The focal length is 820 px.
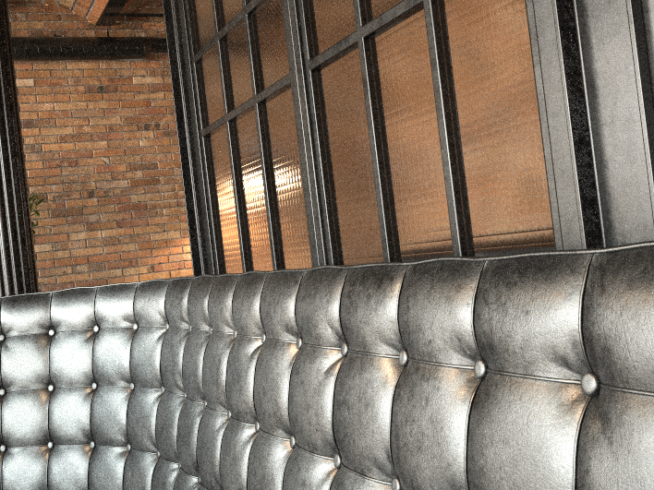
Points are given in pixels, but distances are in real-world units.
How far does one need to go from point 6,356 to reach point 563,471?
2185 mm

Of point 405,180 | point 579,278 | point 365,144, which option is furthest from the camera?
point 365,144

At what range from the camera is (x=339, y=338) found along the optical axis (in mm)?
1318

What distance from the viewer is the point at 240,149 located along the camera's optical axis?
9.74 feet

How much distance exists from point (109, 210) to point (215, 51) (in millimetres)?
4459

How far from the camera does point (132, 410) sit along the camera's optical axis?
7.67 feet

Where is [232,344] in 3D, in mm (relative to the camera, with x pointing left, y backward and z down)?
(208, -1793, 219)

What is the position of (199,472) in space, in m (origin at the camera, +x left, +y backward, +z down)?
(0.29, -1.88, 0.52)

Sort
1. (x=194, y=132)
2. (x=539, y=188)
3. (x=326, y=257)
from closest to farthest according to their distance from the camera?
(x=539, y=188)
(x=326, y=257)
(x=194, y=132)

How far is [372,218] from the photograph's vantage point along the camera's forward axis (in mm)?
2125

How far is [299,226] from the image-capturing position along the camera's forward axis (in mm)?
2557

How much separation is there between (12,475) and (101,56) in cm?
526

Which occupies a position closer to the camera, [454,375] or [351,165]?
[454,375]

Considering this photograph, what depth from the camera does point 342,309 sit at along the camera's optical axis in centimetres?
129

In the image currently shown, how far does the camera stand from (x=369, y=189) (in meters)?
2.13

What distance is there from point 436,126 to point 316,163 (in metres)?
0.61

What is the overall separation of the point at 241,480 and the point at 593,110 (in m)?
0.96

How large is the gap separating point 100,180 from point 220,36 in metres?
4.57

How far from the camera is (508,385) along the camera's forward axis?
903 millimetres

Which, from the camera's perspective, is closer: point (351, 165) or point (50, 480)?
point (351, 165)

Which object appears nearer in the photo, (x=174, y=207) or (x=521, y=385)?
(x=521, y=385)

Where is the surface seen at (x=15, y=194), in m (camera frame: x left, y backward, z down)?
(1.22, -3.18, -0.20)

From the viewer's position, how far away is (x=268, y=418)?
1.52 m
